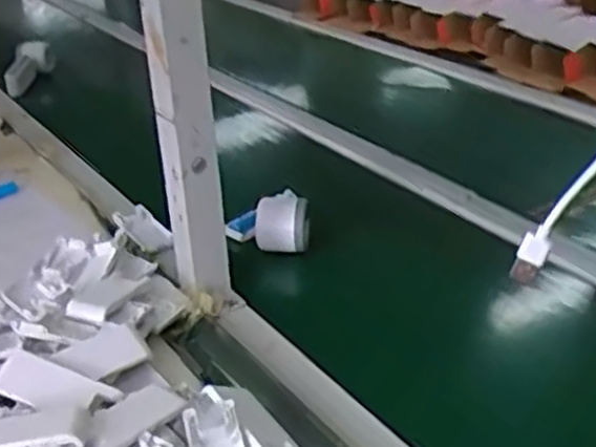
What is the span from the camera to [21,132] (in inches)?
46.65

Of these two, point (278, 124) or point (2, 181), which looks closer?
point (2, 181)

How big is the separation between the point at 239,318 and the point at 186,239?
0.300 feet

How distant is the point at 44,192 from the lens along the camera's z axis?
40.64 inches

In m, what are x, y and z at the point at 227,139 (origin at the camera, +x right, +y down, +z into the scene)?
(-0.140, -0.166, 1.549)

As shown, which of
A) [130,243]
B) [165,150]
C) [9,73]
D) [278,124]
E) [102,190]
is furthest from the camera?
[278,124]

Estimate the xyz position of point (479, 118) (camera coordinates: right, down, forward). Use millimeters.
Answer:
(396, -231, 1737)

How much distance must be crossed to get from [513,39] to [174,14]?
87.8 centimetres

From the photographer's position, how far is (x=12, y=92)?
140.9 cm

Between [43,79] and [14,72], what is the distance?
0.079 metres

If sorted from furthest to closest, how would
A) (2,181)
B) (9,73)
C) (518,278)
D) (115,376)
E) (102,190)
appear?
(9,73) → (102,190) → (2,181) → (115,376) → (518,278)

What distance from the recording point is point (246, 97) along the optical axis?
156.4 cm

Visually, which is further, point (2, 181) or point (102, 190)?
point (102, 190)

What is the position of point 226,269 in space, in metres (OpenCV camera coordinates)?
(-0.070, 0.045, 0.771)

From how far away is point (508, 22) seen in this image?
1446mm

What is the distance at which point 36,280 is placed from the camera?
73.9 cm

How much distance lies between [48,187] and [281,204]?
0.348 metres

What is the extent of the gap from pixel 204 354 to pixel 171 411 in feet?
0.348

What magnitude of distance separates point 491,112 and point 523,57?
0.323 metres

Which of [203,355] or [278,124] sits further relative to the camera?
[278,124]

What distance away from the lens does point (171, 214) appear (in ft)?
2.422

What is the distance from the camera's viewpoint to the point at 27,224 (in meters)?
1.000

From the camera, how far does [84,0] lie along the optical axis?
2.615m
